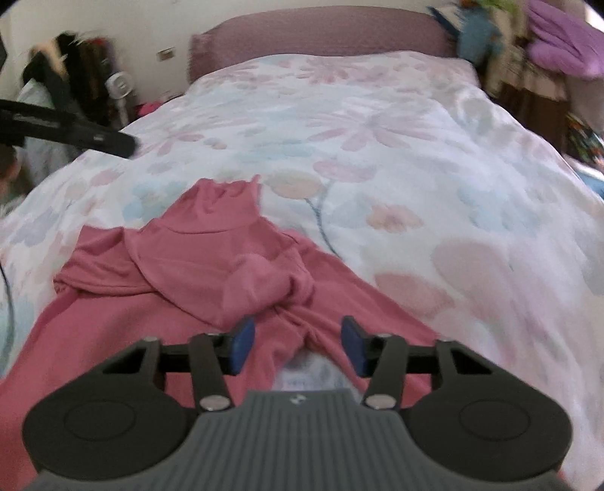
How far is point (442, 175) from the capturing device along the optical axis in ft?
1.44

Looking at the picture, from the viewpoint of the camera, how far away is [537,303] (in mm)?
235

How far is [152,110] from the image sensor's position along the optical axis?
71.46 inches

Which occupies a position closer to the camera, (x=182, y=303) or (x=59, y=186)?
(x=182, y=303)

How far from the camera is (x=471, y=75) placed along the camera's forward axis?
3.363 feet

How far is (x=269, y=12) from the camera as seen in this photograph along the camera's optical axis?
141.2cm

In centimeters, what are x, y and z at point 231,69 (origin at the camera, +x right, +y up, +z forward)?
(-40.1, 112.7, 141.9)

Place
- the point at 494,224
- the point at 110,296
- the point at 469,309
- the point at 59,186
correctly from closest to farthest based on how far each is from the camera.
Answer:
the point at 469,309 < the point at 110,296 < the point at 494,224 < the point at 59,186

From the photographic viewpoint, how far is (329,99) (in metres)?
0.92

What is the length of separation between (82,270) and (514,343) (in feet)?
1.75

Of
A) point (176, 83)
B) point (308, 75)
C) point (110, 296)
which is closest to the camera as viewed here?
point (110, 296)

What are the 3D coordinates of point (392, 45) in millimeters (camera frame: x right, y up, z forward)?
(566, 1249, 1277)

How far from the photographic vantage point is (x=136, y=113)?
214.5 centimetres

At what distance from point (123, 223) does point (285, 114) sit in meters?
0.59

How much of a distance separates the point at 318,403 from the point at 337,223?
0.33 meters

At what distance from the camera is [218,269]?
309mm

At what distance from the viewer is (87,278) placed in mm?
304

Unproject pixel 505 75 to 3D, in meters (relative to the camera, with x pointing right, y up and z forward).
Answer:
(1.155, 0.994, 1.004)

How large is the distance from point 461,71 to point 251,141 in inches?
47.31

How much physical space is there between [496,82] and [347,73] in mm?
921

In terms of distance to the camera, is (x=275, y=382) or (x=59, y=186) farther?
(x=59, y=186)

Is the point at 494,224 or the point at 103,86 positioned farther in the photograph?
the point at 103,86

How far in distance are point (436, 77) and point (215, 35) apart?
1.52 meters
